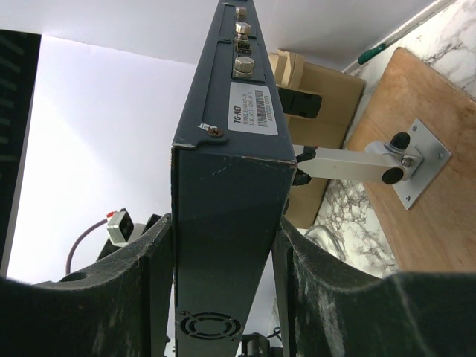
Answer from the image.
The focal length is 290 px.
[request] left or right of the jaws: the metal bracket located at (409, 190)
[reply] Right
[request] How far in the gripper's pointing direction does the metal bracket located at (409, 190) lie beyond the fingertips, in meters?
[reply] 0.18 meters
